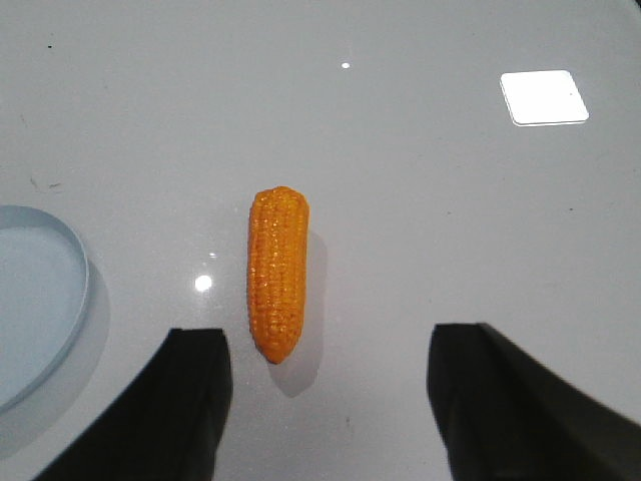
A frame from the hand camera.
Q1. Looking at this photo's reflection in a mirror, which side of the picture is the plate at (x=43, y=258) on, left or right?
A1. right

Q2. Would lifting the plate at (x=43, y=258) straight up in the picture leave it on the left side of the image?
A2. yes

